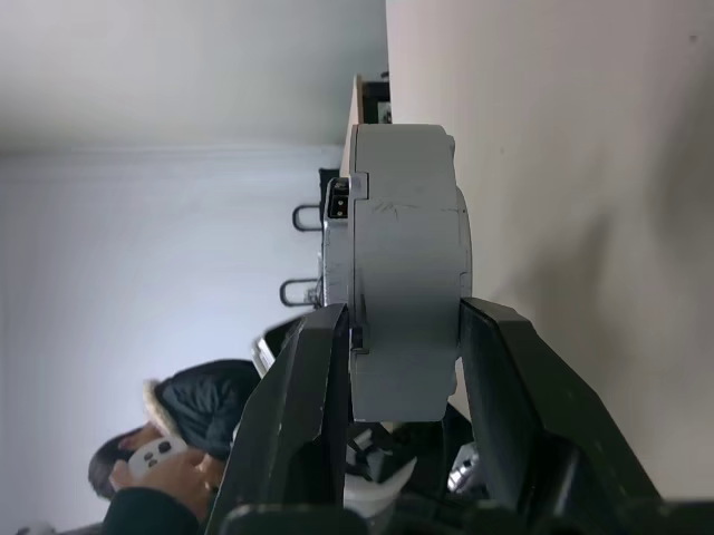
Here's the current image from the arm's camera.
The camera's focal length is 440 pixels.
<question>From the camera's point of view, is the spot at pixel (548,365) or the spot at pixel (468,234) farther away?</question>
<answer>The spot at pixel (468,234)</answer>
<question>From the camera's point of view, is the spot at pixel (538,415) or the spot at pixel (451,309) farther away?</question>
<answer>The spot at pixel (451,309)</answer>
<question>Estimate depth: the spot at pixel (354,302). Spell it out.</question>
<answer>Ten centimetres</answer>
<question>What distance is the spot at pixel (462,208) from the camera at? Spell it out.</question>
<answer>Ten centimetres</answer>
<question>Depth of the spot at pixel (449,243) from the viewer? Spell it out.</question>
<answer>Ten centimetres</answer>
